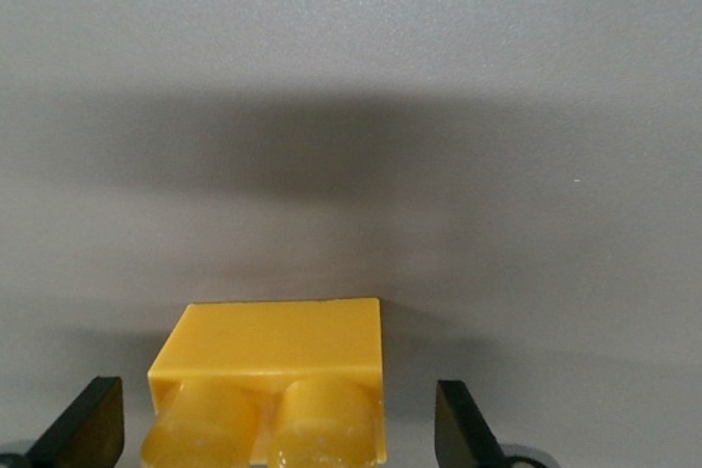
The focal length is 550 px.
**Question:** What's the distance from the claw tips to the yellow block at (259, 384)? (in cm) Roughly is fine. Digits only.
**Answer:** 3

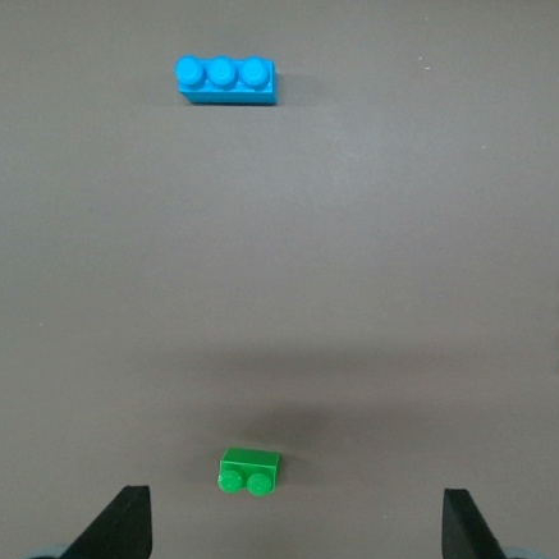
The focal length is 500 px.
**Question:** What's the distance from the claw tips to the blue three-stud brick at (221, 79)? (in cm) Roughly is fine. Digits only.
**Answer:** 43

